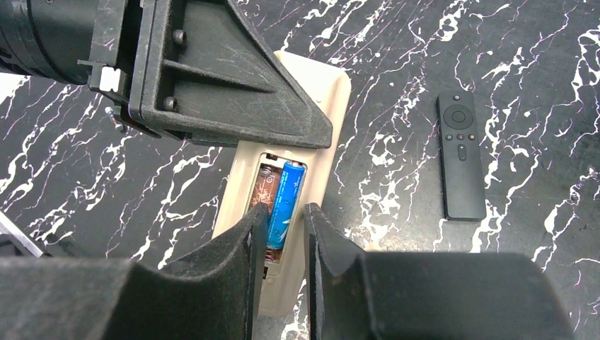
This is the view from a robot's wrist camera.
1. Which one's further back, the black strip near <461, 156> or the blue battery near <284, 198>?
The black strip is the farther one.
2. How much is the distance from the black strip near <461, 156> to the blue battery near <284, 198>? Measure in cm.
Roughly 26.2 centimeters in a straight line.
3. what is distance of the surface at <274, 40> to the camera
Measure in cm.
I'd say 44.0 centimeters.
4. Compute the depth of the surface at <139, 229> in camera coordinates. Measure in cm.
The camera is 38.6 centimeters from the surface at <139, 229>.
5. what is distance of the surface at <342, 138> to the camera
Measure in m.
About 0.376 meters.
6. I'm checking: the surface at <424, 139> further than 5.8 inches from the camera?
yes
